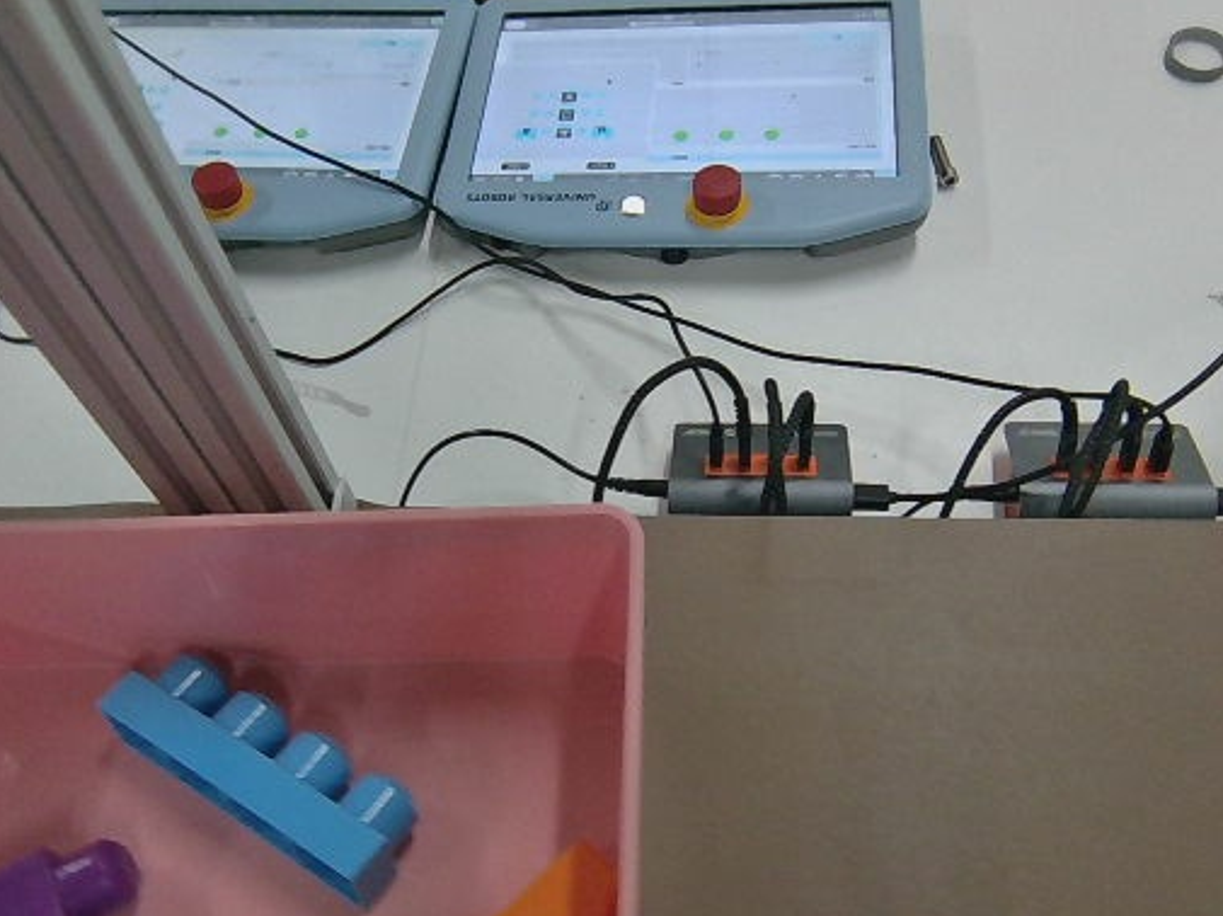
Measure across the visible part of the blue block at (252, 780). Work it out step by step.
Actual size ~ 3.7 cm
Edges: (230, 812), (287, 731)
Size in pixels = sqrt((287 - 230)**2 + (812 - 731)**2) = 99 px
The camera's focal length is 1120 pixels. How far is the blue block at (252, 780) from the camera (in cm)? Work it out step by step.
Depth = focal length * actual size / size in pixels = 1120 * 3.7 / 99 = 41.9 cm
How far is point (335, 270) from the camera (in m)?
0.71
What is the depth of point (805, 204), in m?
0.66
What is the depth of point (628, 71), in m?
0.73
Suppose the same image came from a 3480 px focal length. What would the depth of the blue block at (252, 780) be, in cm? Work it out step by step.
Depth = focal length * actual size / size in pixels = 3480 * 3.7 / 99 = 130.1 cm
